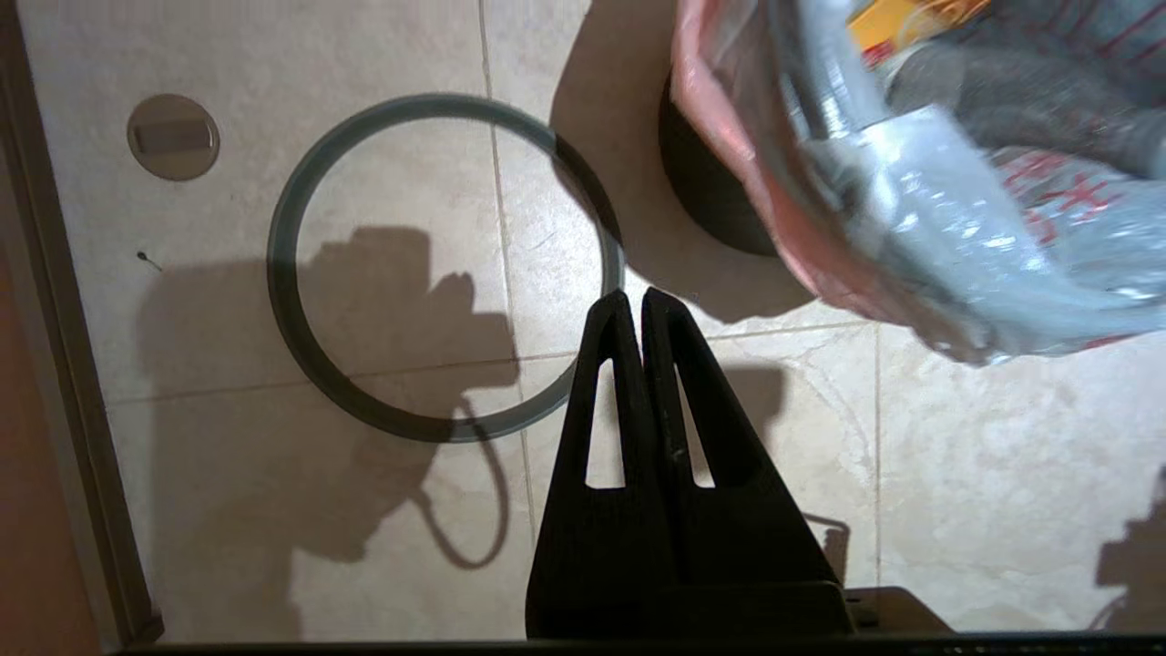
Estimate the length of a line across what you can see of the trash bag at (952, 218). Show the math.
True size ≈ 20.0 cm
Edge pixels: (673, 55), (1145, 331)
Size in pixels = sqrt((1145 - 673)^2 + (331 - 55)^2) = 547 px
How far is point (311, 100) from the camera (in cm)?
41.8
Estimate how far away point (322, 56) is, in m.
0.416
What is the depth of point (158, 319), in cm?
42.4
